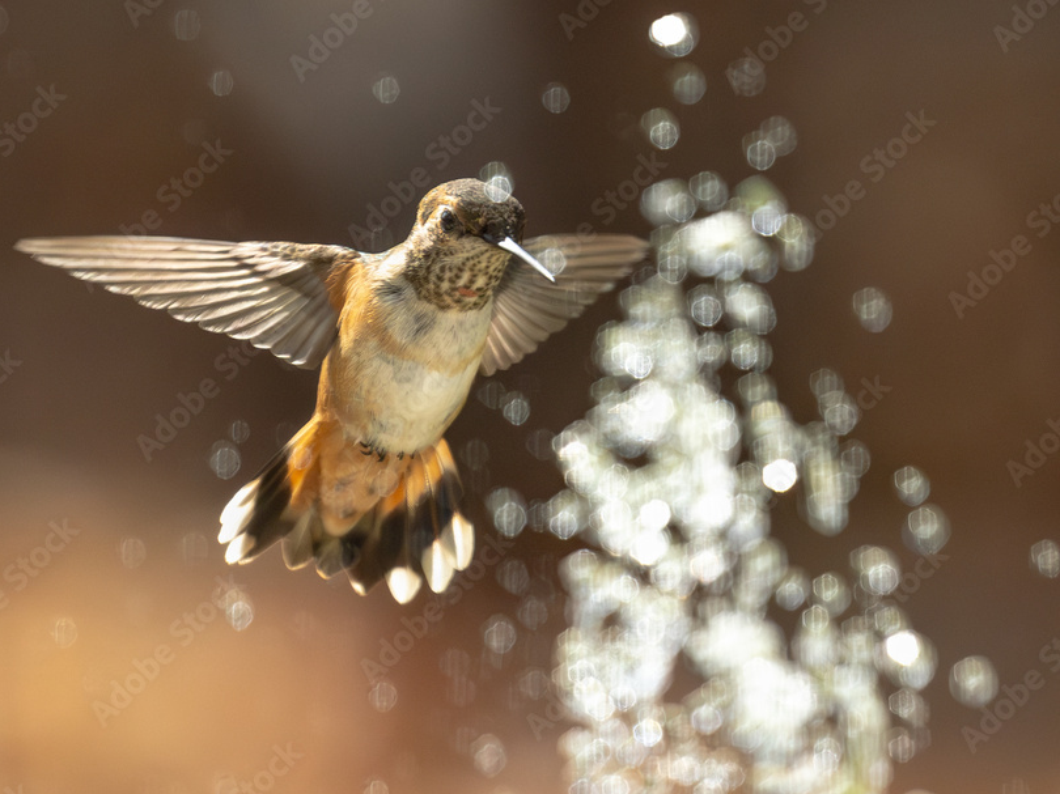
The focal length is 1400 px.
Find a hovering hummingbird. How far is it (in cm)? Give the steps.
Pixel: (367, 362)
Edge pixels: (21, 247), (644, 253)
Span in the image = √((644 − 21)² + (253 − 247)²) = 623 px
Real span ≈ 8.8 cm
Distance = focal length × real span / span in the image = 1400 × 8.8 / 623 = 19.8 cm
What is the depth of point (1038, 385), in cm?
28.0
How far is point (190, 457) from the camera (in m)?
0.258
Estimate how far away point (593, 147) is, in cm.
26.1
